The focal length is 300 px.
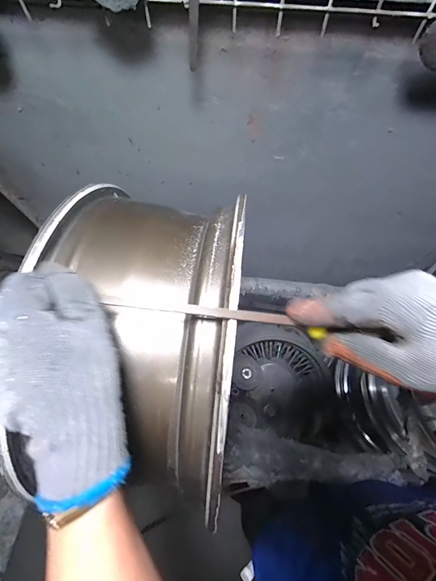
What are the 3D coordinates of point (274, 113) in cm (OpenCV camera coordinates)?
(10.0, -31.6, 50.4)

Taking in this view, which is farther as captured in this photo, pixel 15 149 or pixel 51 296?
pixel 15 149

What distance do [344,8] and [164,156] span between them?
1.341ft

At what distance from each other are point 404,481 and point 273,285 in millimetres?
392

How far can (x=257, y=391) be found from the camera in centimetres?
98.7

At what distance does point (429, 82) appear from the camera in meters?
0.407

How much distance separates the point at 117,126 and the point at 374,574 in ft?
2.365

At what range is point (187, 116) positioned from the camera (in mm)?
530

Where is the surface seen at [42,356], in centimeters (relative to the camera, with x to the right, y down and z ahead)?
(-10.9, 3.9, 18.8)

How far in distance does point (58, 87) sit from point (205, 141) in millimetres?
280

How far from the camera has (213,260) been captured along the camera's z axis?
299mm

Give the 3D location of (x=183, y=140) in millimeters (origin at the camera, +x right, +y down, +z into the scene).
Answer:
(-72, -311, 584)

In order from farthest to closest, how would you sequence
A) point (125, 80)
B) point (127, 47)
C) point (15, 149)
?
1. point (15, 149)
2. point (125, 80)
3. point (127, 47)

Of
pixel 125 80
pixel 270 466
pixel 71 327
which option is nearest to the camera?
pixel 71 327

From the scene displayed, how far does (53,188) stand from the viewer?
29.34 inches

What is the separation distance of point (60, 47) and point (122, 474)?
0.591 m

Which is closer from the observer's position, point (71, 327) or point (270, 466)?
point (71, 327)

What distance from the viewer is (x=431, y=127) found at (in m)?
0.482

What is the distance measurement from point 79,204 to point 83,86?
0.314m

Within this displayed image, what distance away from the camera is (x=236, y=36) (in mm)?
396

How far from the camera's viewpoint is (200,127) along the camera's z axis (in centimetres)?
54.9

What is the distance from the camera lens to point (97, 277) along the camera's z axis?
0.294 metres

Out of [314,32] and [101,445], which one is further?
[314,32]
